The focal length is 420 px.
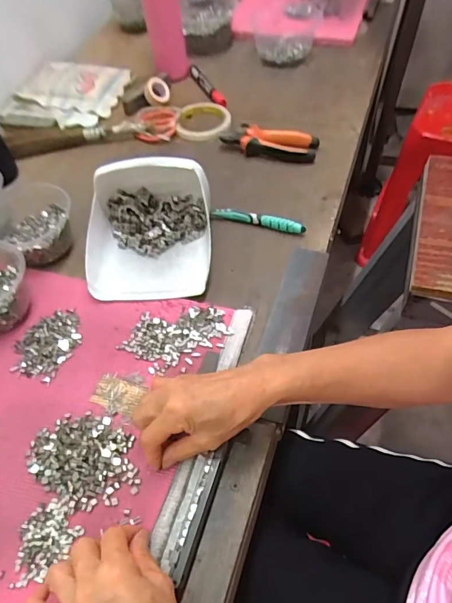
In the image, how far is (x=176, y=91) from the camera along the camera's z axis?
2.784 feet

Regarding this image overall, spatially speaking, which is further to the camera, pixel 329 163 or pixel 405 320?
pixel 329 163

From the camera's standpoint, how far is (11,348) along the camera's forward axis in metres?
0.493

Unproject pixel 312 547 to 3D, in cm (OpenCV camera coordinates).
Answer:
(10.8, 30.8, 47.8)

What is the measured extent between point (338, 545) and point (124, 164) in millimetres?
539

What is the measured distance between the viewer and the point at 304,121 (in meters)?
0.798

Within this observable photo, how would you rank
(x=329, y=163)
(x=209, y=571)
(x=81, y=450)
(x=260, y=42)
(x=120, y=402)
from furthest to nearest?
1. (x=260, y=42)
2. (x=329, y=163)
3. (x=120, y=402)
4. (x=81, y=450)
5. (x=209, y=571)

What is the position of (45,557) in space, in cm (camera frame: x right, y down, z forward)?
(-15.7, 22.3, 33.8)

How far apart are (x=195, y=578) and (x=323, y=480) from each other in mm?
248

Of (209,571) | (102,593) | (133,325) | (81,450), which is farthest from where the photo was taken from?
(133,325)

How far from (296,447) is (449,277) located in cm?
30.6

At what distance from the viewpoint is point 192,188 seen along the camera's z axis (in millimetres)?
606

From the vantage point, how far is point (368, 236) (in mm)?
1435

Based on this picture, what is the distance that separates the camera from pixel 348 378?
1.203 ft

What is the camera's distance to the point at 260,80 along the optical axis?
877 mm

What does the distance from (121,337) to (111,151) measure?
39.8 cm

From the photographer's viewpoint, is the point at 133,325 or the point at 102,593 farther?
the point at 133,325

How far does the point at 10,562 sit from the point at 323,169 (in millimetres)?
636

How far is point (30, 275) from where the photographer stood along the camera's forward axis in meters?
0.564

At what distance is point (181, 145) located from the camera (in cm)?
76.9

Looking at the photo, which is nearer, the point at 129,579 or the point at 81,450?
the point at 129,579

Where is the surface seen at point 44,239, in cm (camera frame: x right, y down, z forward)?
(-22.7, -7.0, 56.6)

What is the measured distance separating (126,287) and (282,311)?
196 millimetres
